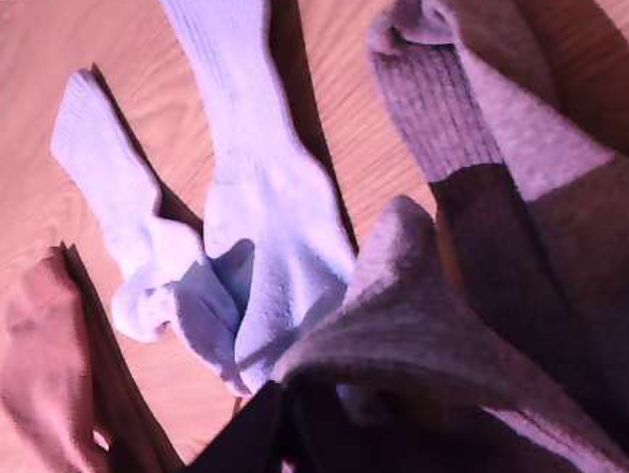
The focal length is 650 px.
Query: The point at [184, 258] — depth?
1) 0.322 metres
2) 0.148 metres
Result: 1
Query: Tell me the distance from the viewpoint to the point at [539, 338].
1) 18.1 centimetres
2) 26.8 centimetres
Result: 1
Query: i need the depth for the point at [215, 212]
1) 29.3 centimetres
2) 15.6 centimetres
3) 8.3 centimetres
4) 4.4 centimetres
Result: 1
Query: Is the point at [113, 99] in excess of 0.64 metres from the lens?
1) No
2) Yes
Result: 1
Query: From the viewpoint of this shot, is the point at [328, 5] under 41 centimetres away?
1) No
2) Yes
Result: 2
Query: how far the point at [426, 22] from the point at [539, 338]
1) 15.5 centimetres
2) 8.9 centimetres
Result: 2
